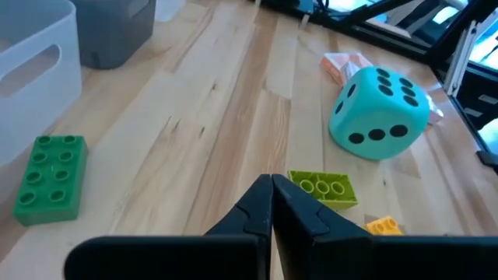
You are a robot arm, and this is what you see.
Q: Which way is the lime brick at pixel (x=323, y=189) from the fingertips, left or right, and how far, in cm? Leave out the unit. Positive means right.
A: 5.8
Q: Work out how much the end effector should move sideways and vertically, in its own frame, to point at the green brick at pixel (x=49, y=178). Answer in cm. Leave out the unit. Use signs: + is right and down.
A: (-15.1, 2.8)
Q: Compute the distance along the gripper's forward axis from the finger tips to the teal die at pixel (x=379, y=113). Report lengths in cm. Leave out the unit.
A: 15.6
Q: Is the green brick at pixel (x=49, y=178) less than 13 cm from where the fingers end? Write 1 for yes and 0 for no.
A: 0
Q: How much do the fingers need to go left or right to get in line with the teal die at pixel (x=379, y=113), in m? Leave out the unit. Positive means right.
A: 0.121
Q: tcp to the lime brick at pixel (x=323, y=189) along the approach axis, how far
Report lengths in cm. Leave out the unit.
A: 11.1
